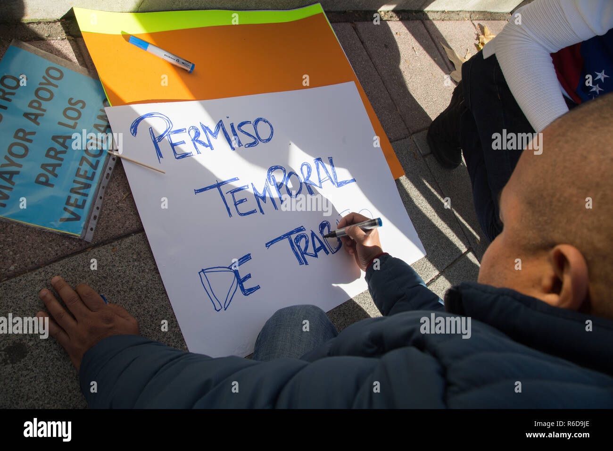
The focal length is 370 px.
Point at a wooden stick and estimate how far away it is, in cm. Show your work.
Position in the image: (135, 161)
Edge pixels: (106, 150), (165, 173)
Size in pixels = sqrt((165 - 106)^2 + (173 - 150)^2) = 63 px
Actual size ≈ 10.1 cm
Depth = focal length * actual size / size in pixels = 370 * 10.1 / 63 = 59.3 cm
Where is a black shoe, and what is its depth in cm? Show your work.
Position in the image: (448, 132)
Edge pixels: (442, 165), (460, 81)
Size in pixels = sqrt((460 - 442)^2 + (165 - 81)^2) = 86 px
Actual size ≈ 21.2 cm
Depth = focal length * actual size / size in pixels = 370 * 21.2 / 86 = 91.2 cm
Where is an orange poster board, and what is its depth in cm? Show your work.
Position in the image: (221, 55)
Edge pixels: (86, 43), (353, 72)
Size in pixels = sqrt((353 - 86)^2 + (72 - 43)^2) = 269 px
Actual size ≈ 52.5 cm
Depth = focal length * actual size / size in pixels = 370 * 52.5 / 269 = 72.2 cm
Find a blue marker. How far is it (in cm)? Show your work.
Position in the image: (162, 54)
Edge pixels: (130, 38), (193, 69)
Size in pixels = sqrt((193 - 130)^2 + (69 - 38)^2) = 70 px
Actual size ≈ 12.6 cm
Depth = focal length * actual size / size in pixels = 370 * 12.6 / 70 = 66.6 cm
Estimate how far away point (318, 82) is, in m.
0.80
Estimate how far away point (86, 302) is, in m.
0.55
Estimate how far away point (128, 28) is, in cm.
66.4
